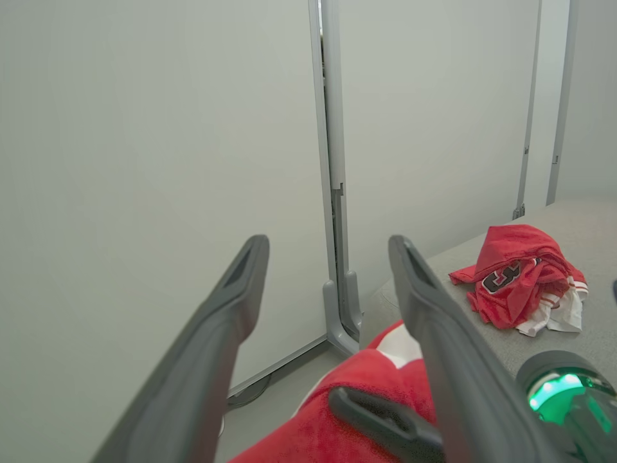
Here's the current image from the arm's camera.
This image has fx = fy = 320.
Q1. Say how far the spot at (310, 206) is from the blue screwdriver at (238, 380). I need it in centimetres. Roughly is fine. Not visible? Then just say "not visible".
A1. not visible

Q2. Say which is more distant from the camera: the crumpled garment at (519, 276) or the spot at (387, 56). Not visible? Then just say "not visible".
A2. The spot at (387, 56), it's more distant.

Q3. Work out how far the spot at (197, 176) is from the spot at (4, 298). I need it in centimetres. Roughly is fine.
A3. Close to 35 centimeters.

Q4. closest to cam between the spot at (123, 37) and the spot at (439, 141)?
A4. It looks like the spot at (123, 37) is nearer.

